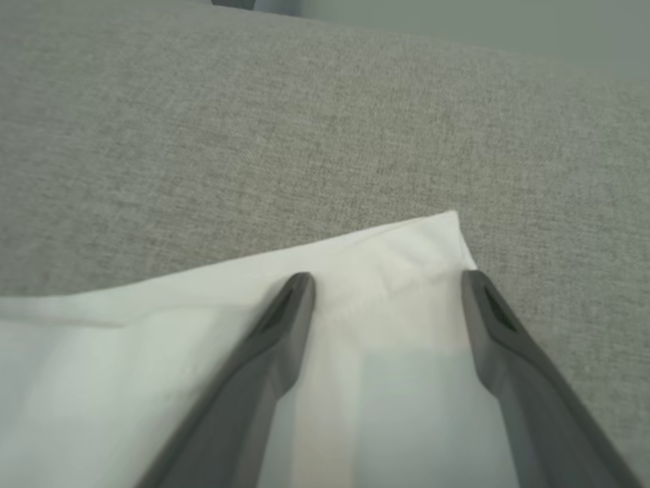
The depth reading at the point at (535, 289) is 101 millimetres.
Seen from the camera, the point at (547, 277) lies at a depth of 102 millimetres.
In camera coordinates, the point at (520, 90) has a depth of 129 millimetres.
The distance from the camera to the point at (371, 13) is 437 millimetres.
